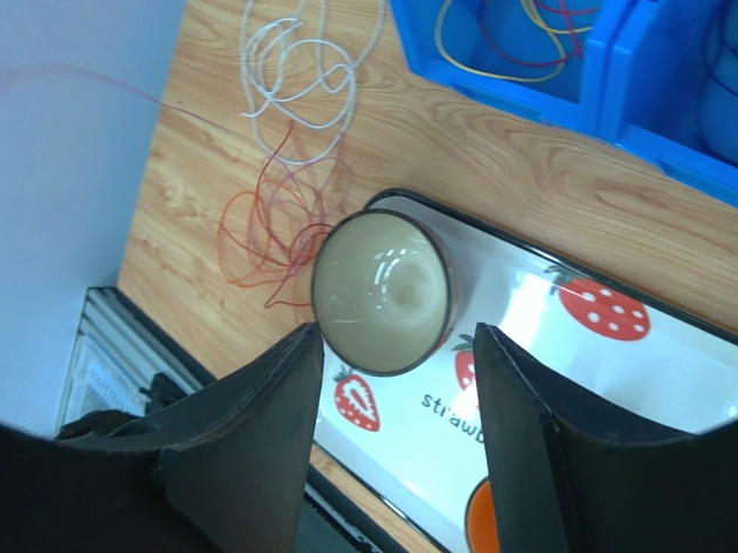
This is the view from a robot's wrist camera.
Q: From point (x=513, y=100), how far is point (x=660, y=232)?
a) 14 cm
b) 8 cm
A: a
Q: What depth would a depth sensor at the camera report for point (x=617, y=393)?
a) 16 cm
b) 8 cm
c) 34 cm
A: c
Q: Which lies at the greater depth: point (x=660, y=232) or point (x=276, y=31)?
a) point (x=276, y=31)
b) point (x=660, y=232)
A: a
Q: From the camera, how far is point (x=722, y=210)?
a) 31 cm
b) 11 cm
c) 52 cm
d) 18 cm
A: a
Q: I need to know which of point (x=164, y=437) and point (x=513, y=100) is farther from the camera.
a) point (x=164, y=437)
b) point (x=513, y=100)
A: b
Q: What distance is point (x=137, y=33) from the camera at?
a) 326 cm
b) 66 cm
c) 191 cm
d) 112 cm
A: b
